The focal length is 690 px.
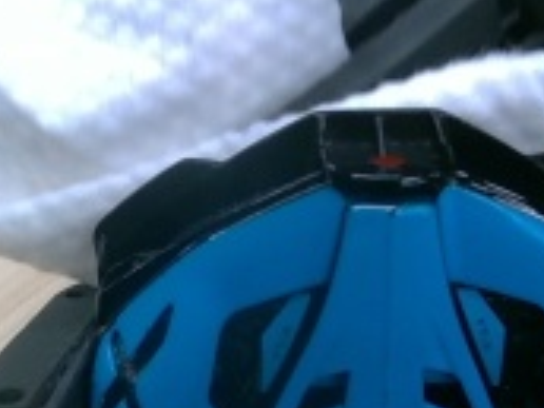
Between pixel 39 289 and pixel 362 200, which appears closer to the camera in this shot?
pixel 362 200

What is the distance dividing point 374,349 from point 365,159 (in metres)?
0.019

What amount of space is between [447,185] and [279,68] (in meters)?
0.034

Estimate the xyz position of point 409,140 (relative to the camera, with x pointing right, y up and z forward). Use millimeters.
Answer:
(14, 6, 70)

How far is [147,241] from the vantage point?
0.074 meters

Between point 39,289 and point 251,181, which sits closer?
point 251,181

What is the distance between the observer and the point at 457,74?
89mm

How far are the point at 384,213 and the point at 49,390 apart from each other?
39 millimetres

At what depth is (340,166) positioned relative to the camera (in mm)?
67

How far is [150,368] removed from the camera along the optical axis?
0.070 meters

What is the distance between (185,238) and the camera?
70 mm

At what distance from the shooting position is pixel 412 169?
66 mm

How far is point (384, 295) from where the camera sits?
0.065 meters

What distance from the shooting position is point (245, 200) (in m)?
0.070

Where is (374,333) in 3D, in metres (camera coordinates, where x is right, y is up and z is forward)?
(0.010, -0.013, 0.066)

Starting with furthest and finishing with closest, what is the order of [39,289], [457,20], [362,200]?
[39,289]
[457,20]
[362,200]

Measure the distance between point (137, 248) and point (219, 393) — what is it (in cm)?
1.8

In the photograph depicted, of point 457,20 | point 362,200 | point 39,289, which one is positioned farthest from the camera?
point 39,289

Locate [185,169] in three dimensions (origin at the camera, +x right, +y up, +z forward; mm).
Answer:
(-9, 4, 75)

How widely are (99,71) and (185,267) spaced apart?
0.033m

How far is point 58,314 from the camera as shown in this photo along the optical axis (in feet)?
0.280
